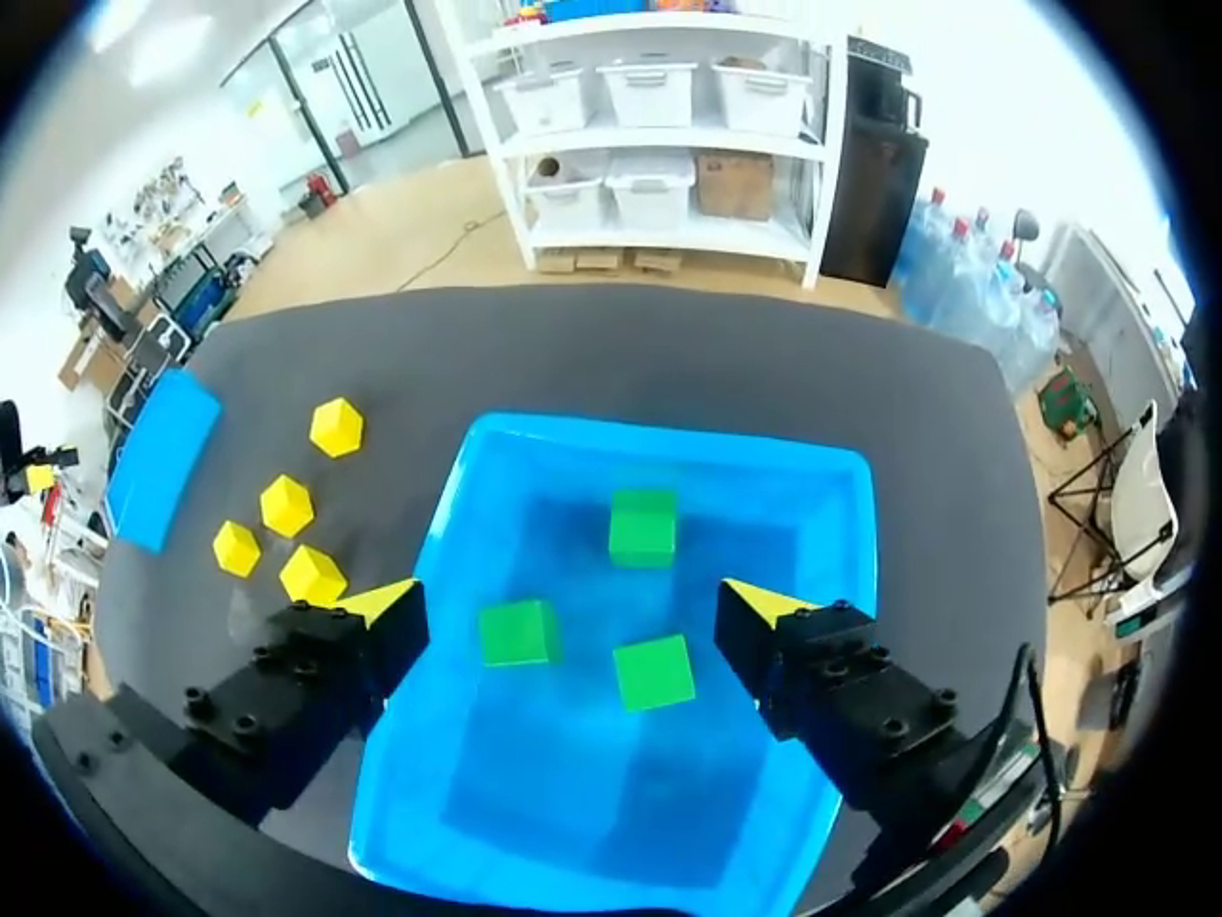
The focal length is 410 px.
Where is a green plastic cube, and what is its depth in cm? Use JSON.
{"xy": [642, 514], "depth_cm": 18.0}
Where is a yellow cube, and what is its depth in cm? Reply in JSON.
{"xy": [337, 428], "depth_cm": 25.5}
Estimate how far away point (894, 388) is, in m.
0.223
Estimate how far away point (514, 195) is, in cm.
126.3
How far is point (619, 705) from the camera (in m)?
0.165
